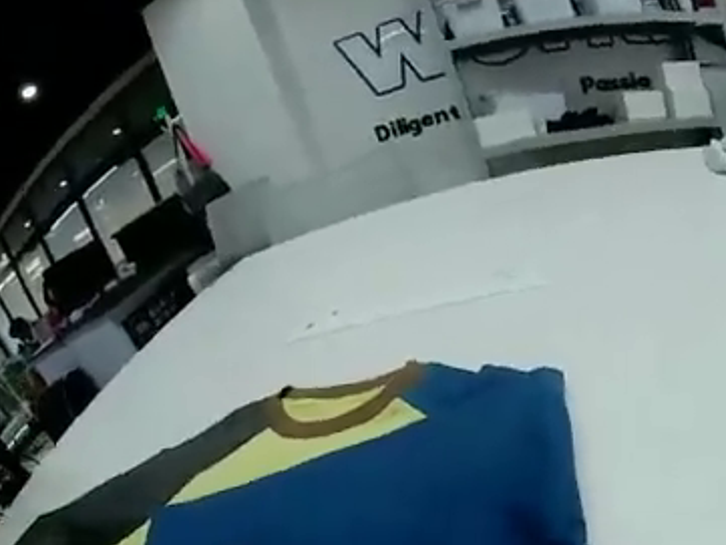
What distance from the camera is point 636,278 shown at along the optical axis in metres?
0.336

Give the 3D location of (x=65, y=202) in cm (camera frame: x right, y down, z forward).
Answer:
(-314.0, -94.9, 368.9)

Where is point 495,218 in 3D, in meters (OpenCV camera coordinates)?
(0.205, -0.091, 0.645)

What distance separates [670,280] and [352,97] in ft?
8.019

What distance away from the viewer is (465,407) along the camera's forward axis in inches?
10.12

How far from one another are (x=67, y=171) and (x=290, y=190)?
3.793 m

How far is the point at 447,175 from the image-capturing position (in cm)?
252.7

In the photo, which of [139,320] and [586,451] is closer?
[586,451]

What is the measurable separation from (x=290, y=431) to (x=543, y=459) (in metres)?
0.200

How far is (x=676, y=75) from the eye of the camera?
1.531m

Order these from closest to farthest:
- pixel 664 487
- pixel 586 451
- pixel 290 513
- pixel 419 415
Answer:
1. pixel 664 487
2. pixel 586 451
3. pixel 290 513
4. pixel 419 415

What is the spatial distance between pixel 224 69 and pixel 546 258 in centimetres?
247.8

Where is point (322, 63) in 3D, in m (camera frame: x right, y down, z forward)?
(-0.267, -1.322, 2.418)

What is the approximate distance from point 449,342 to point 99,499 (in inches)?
14.93

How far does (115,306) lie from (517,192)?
1.971 meters

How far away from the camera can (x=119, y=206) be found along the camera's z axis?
357.1 cm

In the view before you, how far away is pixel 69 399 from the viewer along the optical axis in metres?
1.935

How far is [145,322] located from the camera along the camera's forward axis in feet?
6.727

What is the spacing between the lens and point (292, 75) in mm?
2470

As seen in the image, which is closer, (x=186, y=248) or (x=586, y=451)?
(x=586, y=451)

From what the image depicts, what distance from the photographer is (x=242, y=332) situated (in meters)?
0.593

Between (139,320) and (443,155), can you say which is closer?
(139,320)

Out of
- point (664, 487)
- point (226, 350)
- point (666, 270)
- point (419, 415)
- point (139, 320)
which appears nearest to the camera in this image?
point (664, 487)
